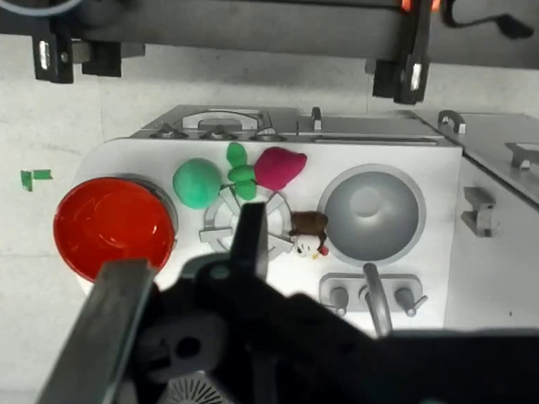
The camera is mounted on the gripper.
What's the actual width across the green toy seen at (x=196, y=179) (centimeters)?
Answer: 6.6 cm.
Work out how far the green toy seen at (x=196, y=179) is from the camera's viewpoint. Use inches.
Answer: 27.2 in.
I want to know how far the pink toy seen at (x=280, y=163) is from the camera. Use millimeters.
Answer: 709 mm.
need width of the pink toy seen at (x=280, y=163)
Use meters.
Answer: 0.065 m.
